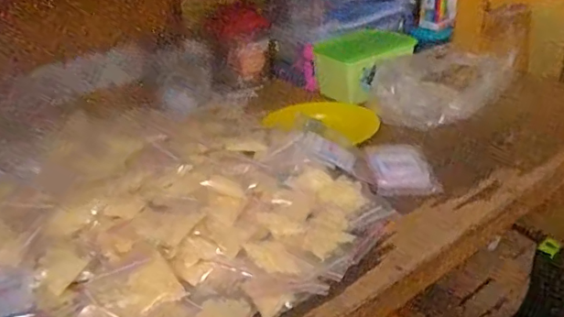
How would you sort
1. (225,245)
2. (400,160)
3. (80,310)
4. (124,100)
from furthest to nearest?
1. (124,100)
2. (400,160)
3. (225,245)
4. (80,310)

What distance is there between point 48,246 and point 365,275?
0.369 m

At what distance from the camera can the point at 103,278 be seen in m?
0.579

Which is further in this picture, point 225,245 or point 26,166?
point 26,166

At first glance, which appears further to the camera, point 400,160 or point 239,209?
point 400,160

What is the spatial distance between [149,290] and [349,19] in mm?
831

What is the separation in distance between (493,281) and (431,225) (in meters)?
0.519

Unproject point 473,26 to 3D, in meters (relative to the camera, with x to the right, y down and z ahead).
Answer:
(0.463, -0.319, 1.234)

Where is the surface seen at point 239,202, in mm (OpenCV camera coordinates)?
(-54, 56, 667)

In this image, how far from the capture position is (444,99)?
2.941 feet

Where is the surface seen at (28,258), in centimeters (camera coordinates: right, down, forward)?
(-29.0, 11.5, 60.6)

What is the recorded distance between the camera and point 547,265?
3.981 feet

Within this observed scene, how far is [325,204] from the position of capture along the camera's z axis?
71.9 centimetres

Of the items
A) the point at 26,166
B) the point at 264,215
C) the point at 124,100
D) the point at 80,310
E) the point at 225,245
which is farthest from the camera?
the point at 124,100

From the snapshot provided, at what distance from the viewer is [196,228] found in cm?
60.6

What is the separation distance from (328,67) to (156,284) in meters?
0.653

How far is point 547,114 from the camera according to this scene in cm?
107.1

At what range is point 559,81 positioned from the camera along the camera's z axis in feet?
3.430

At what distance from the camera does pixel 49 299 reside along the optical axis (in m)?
0.575

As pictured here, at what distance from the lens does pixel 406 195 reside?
0.741m

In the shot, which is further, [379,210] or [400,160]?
[400,160]

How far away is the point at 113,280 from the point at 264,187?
225 mm

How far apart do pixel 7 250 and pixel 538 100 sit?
39.02 inches
